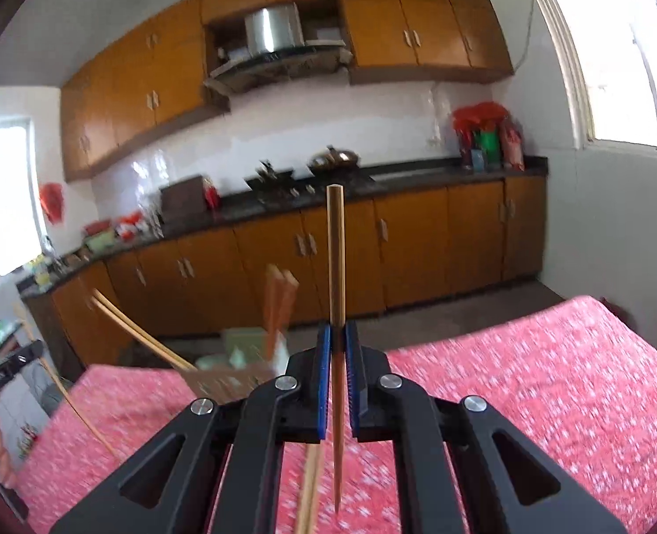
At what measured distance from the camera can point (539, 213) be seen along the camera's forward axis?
132.6 cm

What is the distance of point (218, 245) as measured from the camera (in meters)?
1.436

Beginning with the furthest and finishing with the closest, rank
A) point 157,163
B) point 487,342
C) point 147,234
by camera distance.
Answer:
point 157,163 > point 147,234 > point 487,342

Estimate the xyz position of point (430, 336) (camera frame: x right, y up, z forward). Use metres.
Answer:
(0.544, -0.373, 1.360)

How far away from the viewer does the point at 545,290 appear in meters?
1.414

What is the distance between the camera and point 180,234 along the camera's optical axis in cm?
141.6

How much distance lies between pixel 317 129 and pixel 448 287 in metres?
1.356

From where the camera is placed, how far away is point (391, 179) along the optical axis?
1563 mm

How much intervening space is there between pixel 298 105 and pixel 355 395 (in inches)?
77.70

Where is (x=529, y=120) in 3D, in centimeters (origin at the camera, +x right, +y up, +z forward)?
(131.5, 96.5, 123.9)

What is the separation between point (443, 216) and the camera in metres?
1.363

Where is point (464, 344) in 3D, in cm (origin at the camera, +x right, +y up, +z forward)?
(23.2, -13.5, 41.6)

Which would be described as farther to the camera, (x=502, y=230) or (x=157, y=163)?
(x=157, y=163)

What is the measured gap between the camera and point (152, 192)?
70.54 inches

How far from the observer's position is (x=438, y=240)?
141.7cm

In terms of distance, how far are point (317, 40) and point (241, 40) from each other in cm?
80.1

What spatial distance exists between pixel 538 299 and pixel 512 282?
26.5 cm

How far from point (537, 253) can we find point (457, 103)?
1239 millimetres

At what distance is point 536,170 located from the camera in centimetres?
123.1

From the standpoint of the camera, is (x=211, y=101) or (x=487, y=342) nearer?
(x=487, y=342)

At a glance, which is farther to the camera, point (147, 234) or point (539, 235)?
point (147, 234)

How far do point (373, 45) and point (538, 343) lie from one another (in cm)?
164.7

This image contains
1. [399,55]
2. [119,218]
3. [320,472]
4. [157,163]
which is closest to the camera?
[320,472]
